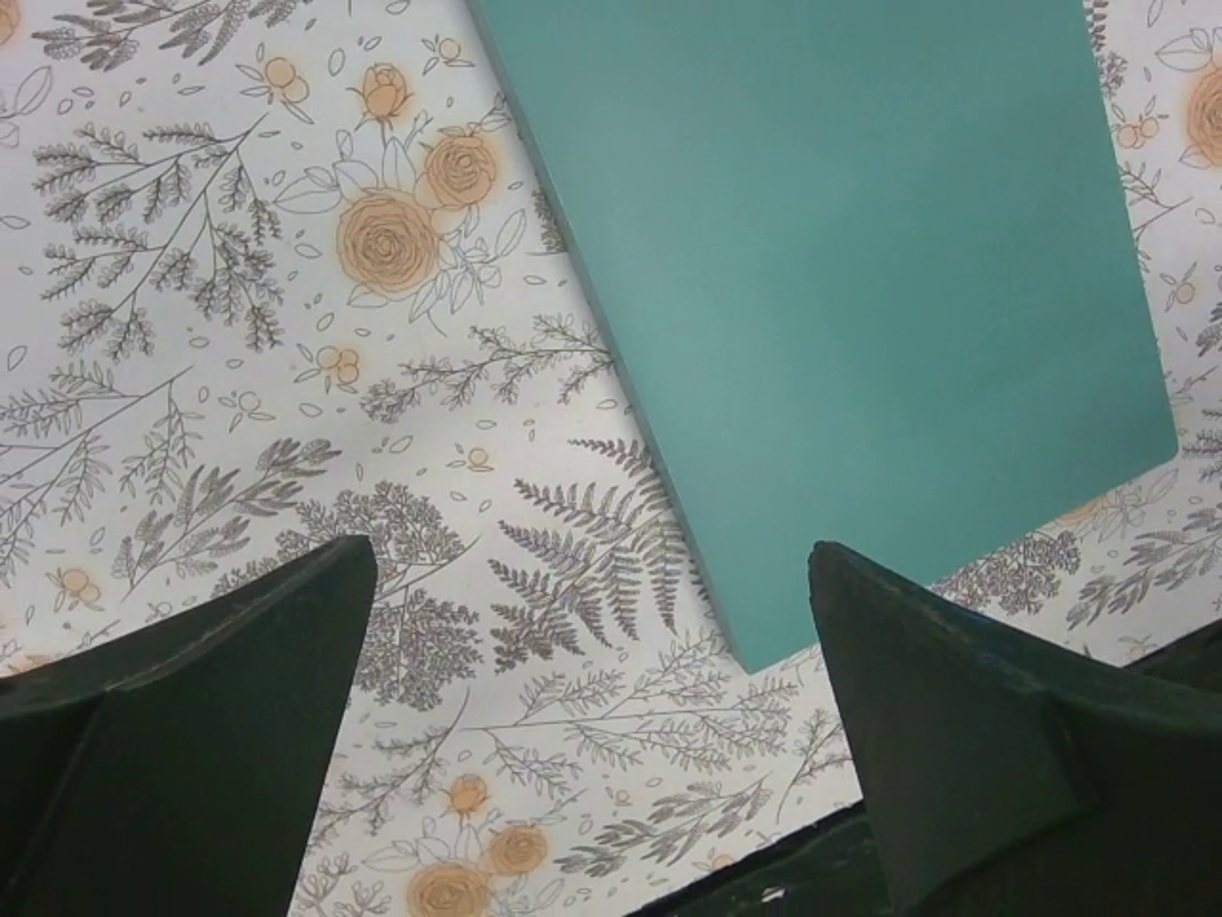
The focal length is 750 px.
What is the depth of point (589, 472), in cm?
32.3
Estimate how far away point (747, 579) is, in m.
0.33
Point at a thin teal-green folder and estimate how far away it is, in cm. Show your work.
Location: (842, 214)
Opposite edges: (609, 337), (1108, 134)
Size in the image = √((1108 - 609)² + (337 - 134)²) = 539 px
Actual size ≈ 23.2 cm
Distance from the camera = focal length × actual size / size in the image = 750 × 23.2 / 539 = 32.3 cm
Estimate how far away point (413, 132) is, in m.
0.29
